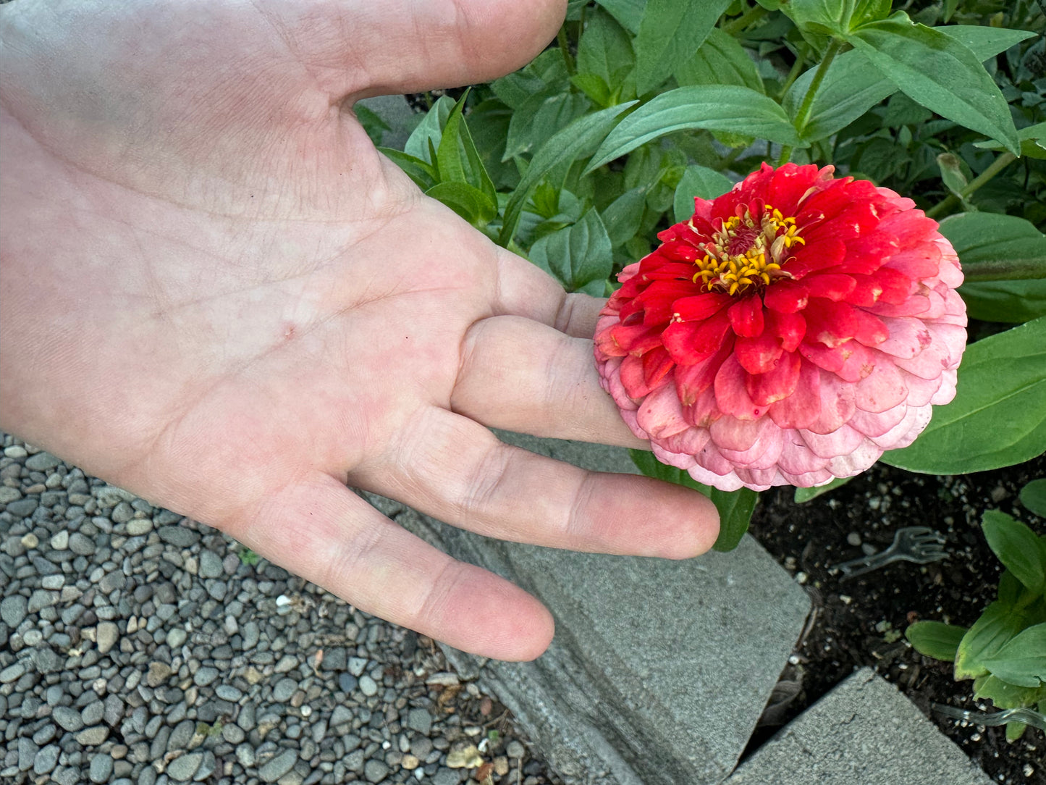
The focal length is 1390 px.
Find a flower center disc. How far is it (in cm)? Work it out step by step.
Location: (748, 251)
Edge pixels: (695, 282), (794, 219)
Size in pixels = √((794 − 695)² + (282 − 219)²) = 117 px
Physical size ≈ 2.5 cm
Distance = focal length × physical size ÷ size in pixels = 1390 × 2.5 ÷ 117 = 29.7 cm
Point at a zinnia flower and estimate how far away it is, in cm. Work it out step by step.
Location: (787, 330)
Edge pixels: (611, 392), (959, 270)
Size in pixels = √((959 − 611)² + (392 − 270)²) = 369 px
Physical size ≈ 7.5 cm
Distance = focal length × physical size ÷ size in pixels = 1390 × 7.5 ÷ 369 = 28.3 cm
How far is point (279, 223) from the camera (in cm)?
34.6
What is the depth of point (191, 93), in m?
0.330
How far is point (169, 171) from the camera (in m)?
0.339
